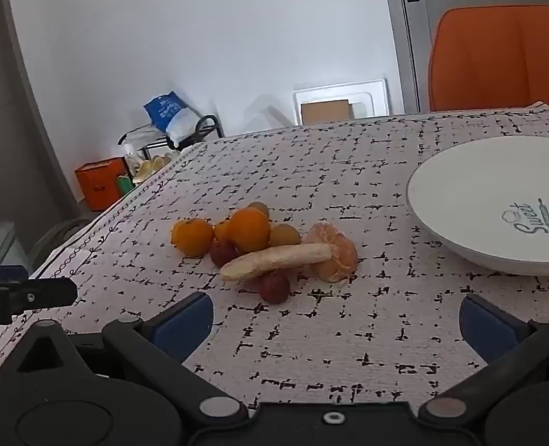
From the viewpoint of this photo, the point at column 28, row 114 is 91.4 in away.
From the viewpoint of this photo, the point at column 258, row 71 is 73.3 in away.
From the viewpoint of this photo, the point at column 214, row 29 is 71.2 in away.
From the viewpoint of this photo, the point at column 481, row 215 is 11.5 in away.
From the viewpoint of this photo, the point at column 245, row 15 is 67.6 in away.
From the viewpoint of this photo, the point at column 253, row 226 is 13.2 in away.
